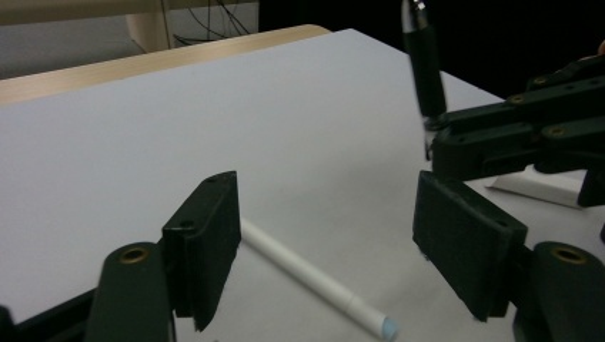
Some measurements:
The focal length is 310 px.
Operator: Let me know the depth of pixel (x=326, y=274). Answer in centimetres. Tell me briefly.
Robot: Looking through the camera, pixel (x=326, y=274) is about 19.8 centimetres away.
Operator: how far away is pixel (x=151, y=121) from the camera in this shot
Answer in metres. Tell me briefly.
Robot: The z-distance from the camera to pixel (x=151, y=121) is 0.305 metres.
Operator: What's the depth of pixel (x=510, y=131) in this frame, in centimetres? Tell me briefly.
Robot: The z-distance from the camera to pixel (x=510, y=131) is 13.4 centimetres.
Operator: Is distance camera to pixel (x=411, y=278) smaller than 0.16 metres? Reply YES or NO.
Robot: NO
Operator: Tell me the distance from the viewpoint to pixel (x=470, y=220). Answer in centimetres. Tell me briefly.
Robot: Pixel (x=470, y=220) has a depth from the camera of 7.5 centimetres.
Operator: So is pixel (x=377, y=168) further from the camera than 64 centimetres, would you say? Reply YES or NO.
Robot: NO
